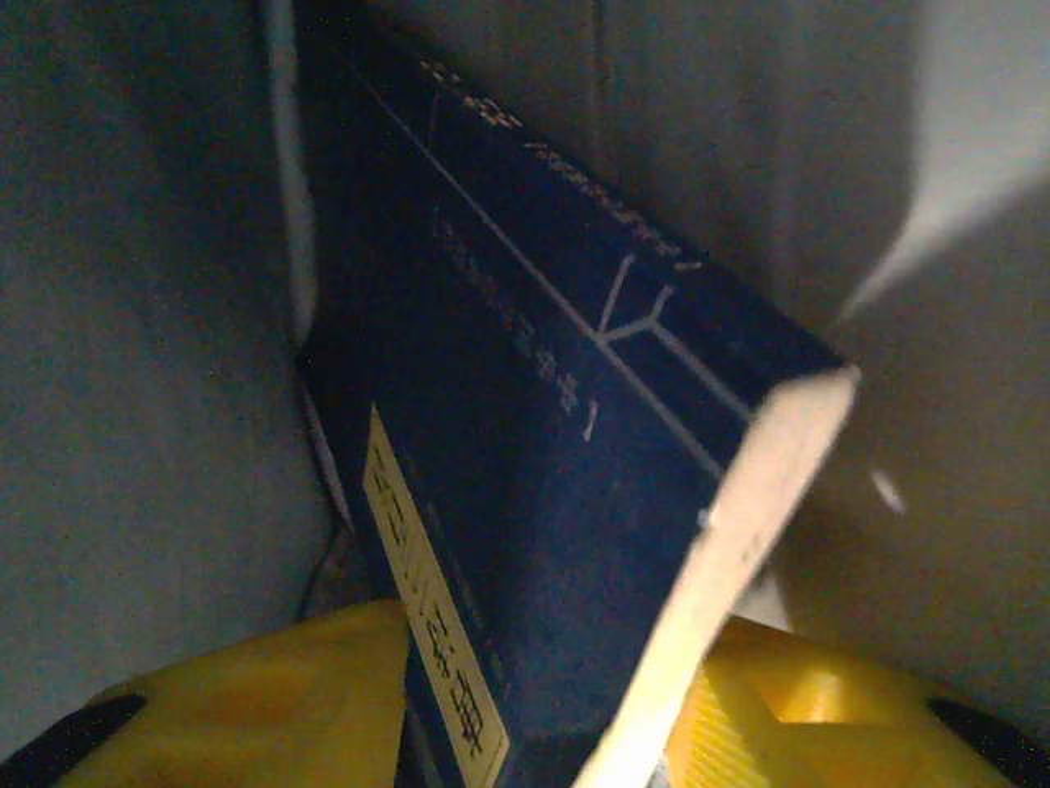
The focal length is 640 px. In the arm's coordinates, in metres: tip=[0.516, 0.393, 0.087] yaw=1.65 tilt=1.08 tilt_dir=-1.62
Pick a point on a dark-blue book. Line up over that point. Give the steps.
Dark-blue book: at (542, 493)
Spot straight below the gripper: (534, 630)
Offset right in the picture ≈ 0.012 m
Offset up in the picture ≈ 0.030 m
Picture right, in the arm's axes = (cos(yaw), sin(yaw)) = (cos(1.65), sin(1.65)) = (-0.079, 0.997)
Picture up, in the arm's axes = (-sin(yaw), cos(yaw)) = (-0.997, -0.079)
Move = offset right × picture right + offset up × picture up = 0.012 × (-0.079, 0.997) + 0.030 × (-0.997, -0.079) = (-0.031, 0.010) m
Target = tip + move = (0.516, 0.393) + (-0.031, 0.010) = (0.485, 0.403) m
Distance to move = √((-0.031)² + 0.010²) = 0.033 m
Lined up before moving (within 0.02 m)? 0.033 ≥ 0.02, so no
